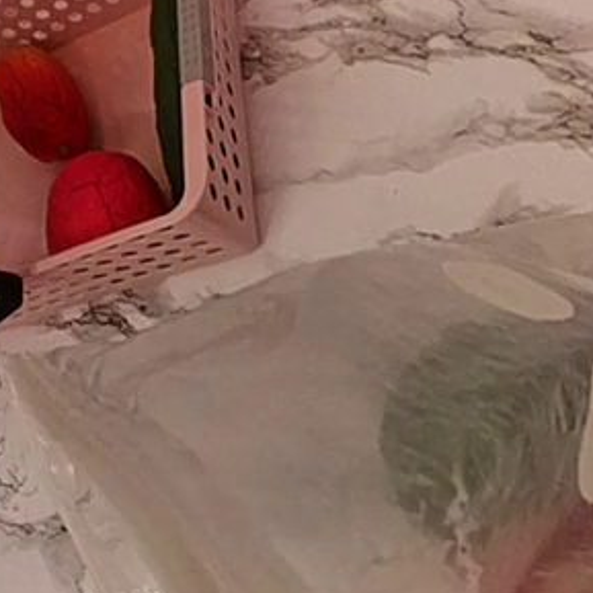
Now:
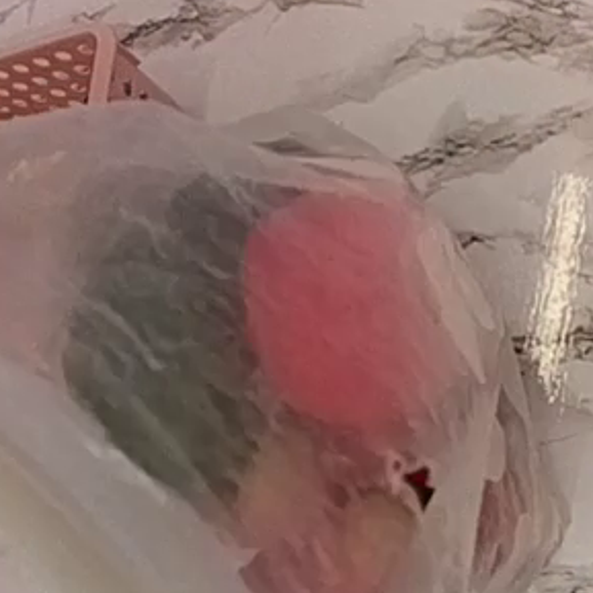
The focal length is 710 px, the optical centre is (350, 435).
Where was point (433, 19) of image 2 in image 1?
[497, 95]
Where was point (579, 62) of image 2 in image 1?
out of view
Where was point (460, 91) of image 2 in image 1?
[516, 174]
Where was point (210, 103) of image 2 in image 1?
[265, 150]
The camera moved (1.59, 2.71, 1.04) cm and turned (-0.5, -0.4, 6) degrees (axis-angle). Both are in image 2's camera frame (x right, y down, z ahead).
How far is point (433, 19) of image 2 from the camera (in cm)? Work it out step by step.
In image 1: (497, 95)
Lens distortion: too large to triangulate
Estimated depth ≈ 30.6 cm
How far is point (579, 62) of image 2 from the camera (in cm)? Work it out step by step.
In image 1: out of view, so can't triangulate
Estimated depth ≈ 28.5 cm
